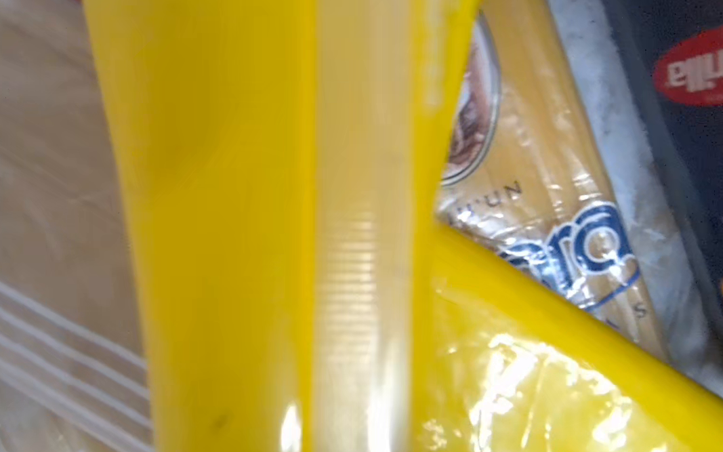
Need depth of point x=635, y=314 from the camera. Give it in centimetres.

13.0 centimetres.

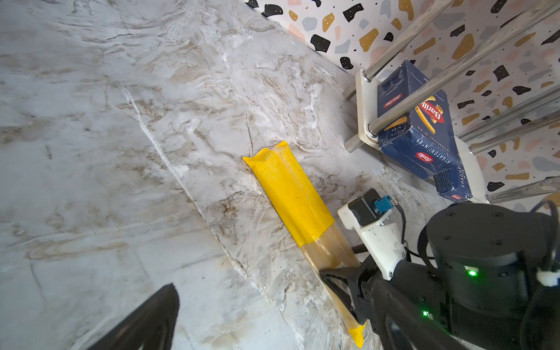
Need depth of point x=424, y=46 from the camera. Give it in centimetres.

52.5 centimetres.

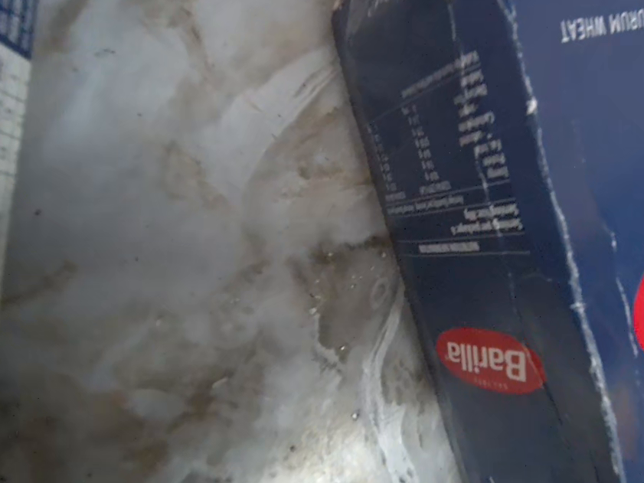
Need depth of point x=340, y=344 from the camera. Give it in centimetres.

15.0 centimetres.

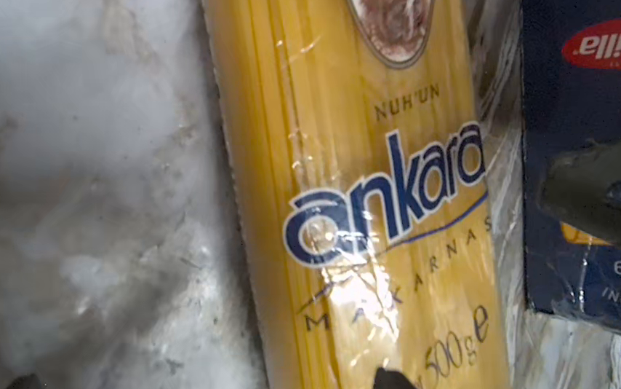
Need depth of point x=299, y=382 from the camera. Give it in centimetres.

12.6 centimetres.

